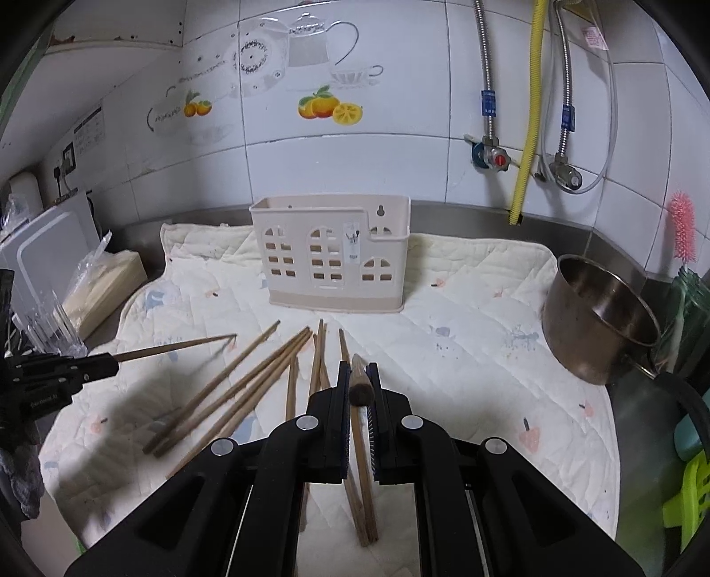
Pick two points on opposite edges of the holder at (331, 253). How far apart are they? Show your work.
Physical size ≈ 15.7 cm
Edge pixels: (330, 194), (330, 310)
Apparent size = 310 - 194 = 116 px
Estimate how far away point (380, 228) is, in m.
0.35
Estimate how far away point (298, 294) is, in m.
0.36
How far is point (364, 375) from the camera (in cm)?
11.1
